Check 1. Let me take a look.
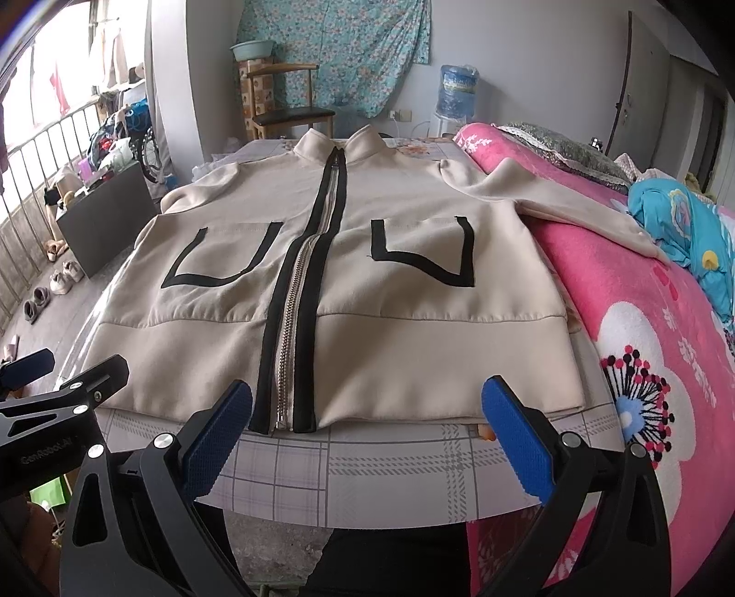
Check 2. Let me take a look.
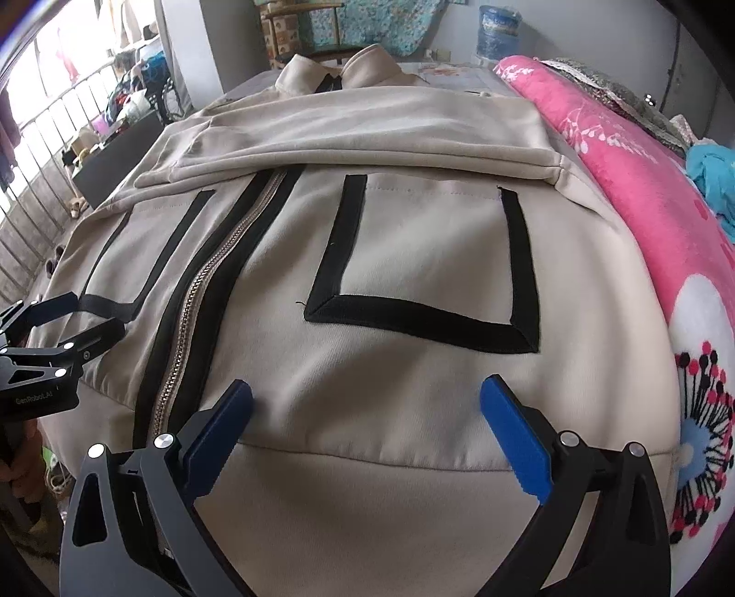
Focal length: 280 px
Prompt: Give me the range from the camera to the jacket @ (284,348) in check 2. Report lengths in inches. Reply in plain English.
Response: Around 4.7 inches.

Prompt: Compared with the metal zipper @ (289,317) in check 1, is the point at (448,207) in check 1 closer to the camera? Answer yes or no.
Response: No

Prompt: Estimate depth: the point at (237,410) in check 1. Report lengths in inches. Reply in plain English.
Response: Its depth is about 3.6 inches.

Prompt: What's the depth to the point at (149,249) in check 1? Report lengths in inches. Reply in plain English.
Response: The camera is 11.9 inches from the point at (149,249) in check 1.

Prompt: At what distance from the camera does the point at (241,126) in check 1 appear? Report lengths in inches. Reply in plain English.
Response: I'd say 63.4 inches.

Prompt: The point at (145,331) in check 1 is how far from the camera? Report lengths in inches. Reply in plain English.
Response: The camera is 8.3 inches from the point at (145,331) in check 1.

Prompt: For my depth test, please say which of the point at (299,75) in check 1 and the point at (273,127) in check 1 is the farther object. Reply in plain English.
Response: The point at (299,75) in check 1 is deeper.

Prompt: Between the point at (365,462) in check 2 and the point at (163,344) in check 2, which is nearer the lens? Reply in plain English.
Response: The point at (365,462) in check 2 is closest.

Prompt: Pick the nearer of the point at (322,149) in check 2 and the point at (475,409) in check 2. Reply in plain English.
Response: The nearer one is the point at (475,409) in check 2.

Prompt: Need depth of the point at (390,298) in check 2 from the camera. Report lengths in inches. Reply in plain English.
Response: I'd estimate 5.0 inches.

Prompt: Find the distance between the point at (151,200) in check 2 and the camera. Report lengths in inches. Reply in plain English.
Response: That's 8.0 inches.

